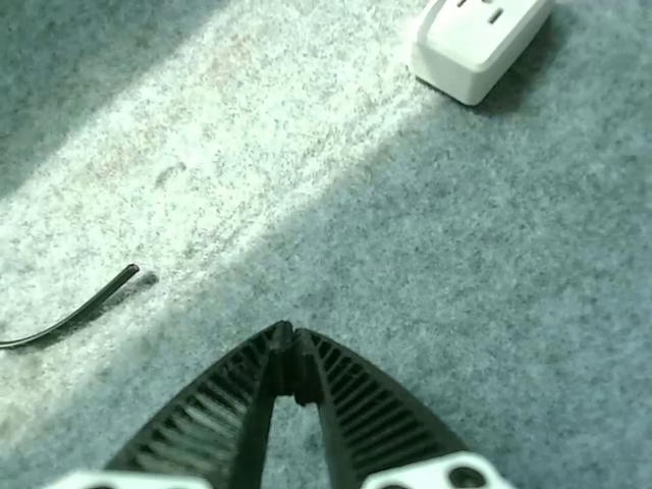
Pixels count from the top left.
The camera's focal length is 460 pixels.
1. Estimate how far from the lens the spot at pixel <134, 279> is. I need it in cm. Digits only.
16.7
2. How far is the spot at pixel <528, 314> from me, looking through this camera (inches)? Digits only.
5.5
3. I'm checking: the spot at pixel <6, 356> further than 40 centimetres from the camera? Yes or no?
no
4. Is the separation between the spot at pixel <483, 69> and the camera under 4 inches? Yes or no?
no
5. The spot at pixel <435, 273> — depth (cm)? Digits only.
14.9
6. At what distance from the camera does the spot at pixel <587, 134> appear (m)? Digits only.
0.151
